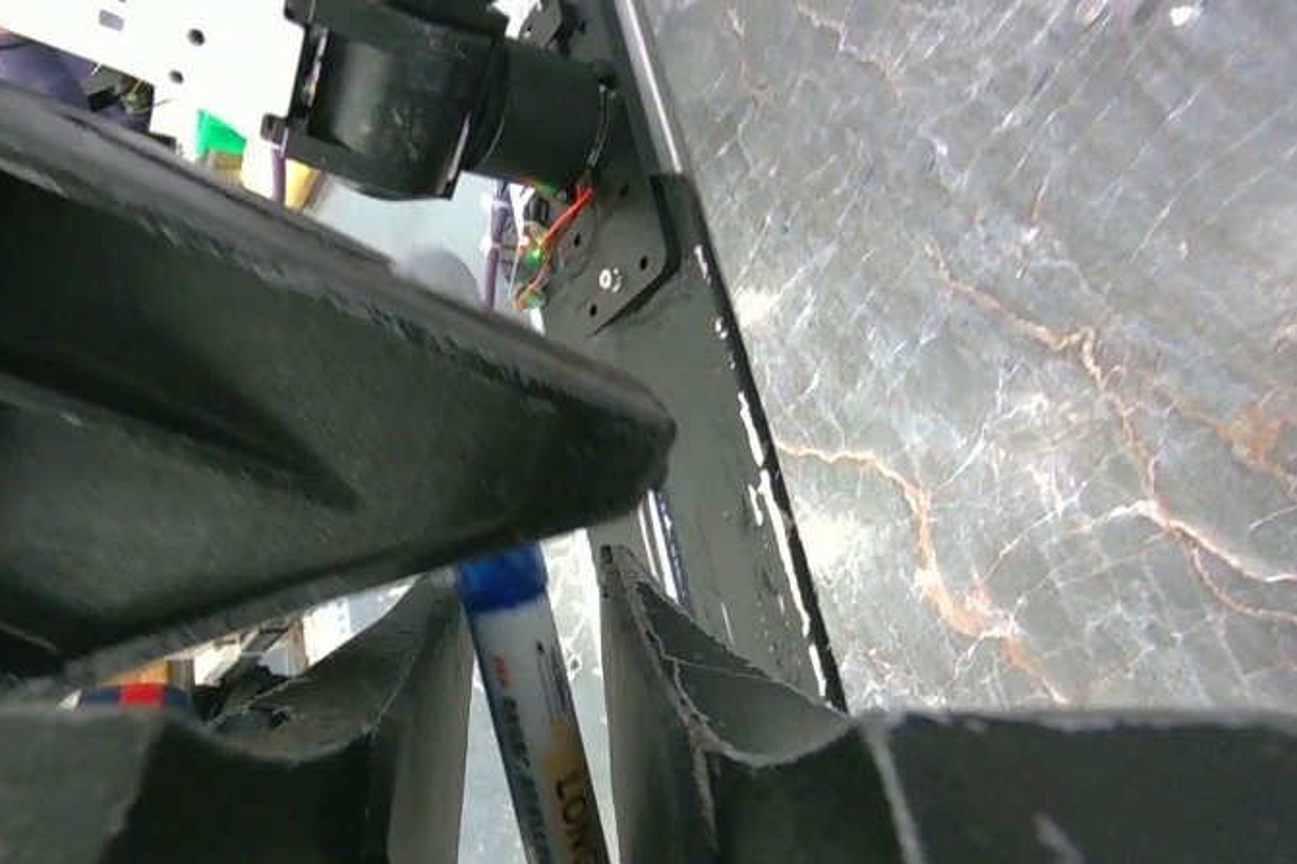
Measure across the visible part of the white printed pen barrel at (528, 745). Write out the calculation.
True span ≈ 1.1 cm
Edge pixels: (501, 752), (578, 733)
Span in the image = √((578 − 501)² + (752 − 733)²) = 79 px
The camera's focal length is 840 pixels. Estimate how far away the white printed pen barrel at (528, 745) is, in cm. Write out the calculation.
Distance from the camera = focal length × true span ÷ span in the image = 840 × 1.1 ÷ 79 = 11.7 cm
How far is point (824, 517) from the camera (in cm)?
29.3
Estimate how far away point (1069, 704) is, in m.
0.22
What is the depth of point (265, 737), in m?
0.07
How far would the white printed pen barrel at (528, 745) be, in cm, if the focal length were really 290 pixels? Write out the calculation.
Distance from the camera = focal length × true span ÷ span in the image = 290 × 1.1 ÷ 79 = 4.0 cm
